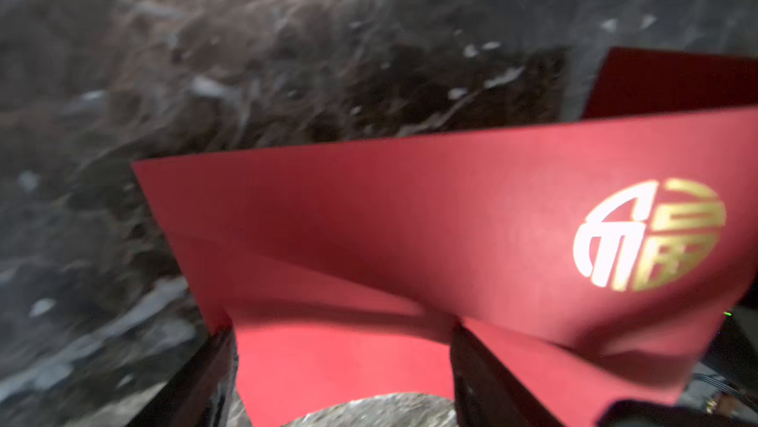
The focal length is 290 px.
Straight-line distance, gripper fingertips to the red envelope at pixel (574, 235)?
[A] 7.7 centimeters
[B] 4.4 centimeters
A
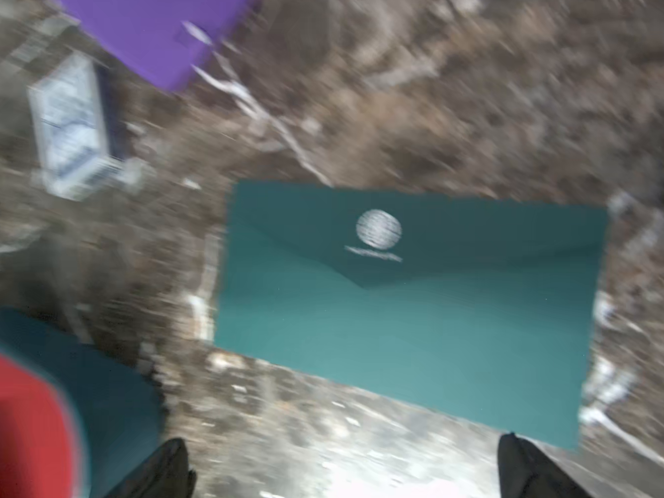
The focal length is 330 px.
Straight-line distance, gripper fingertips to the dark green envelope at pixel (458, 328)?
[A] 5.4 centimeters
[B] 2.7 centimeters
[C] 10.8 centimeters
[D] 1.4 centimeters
C
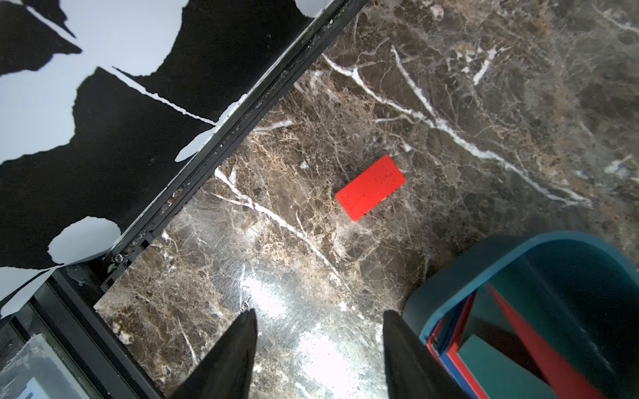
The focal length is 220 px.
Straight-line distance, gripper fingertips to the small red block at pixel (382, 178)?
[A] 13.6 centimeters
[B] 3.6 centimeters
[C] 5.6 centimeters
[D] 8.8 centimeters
A
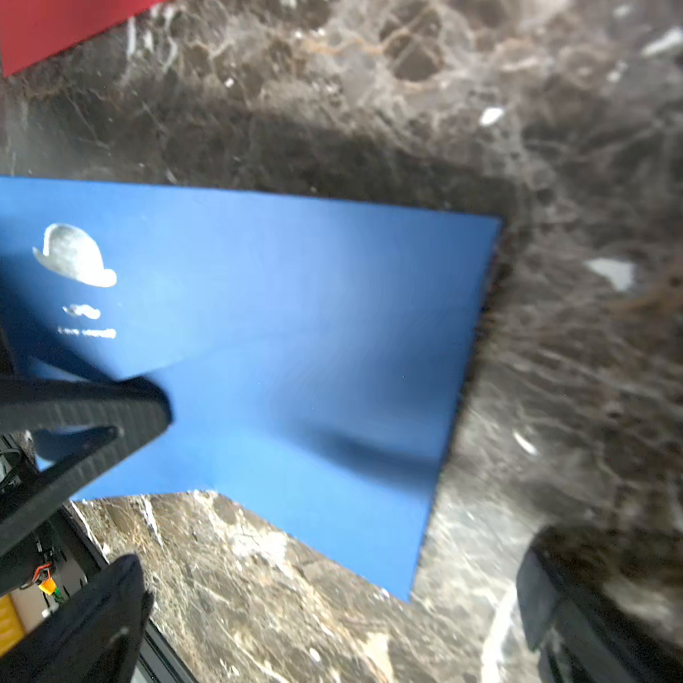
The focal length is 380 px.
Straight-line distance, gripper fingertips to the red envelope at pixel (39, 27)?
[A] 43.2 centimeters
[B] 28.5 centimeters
B
